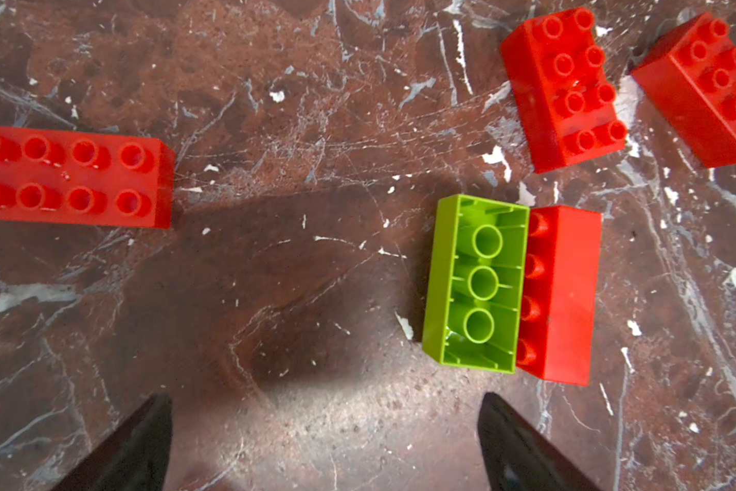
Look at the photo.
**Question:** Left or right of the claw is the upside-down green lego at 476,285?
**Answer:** right

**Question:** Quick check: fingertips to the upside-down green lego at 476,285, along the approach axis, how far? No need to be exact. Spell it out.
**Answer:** two inches

